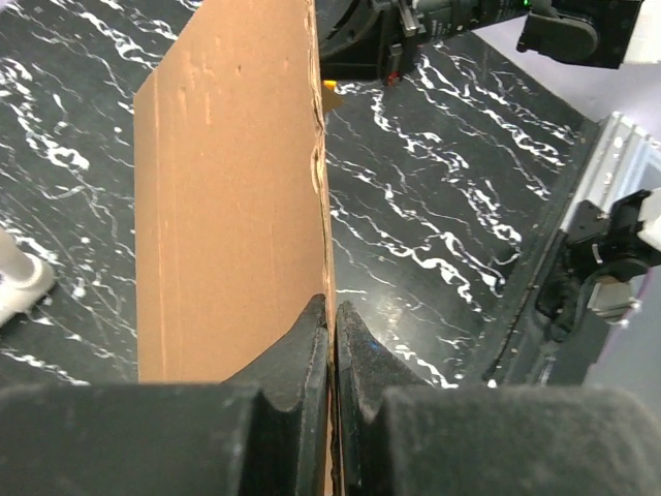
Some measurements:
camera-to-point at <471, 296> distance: 578 mm
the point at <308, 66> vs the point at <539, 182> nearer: the point at <308, 66>
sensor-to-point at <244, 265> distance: 180 mm
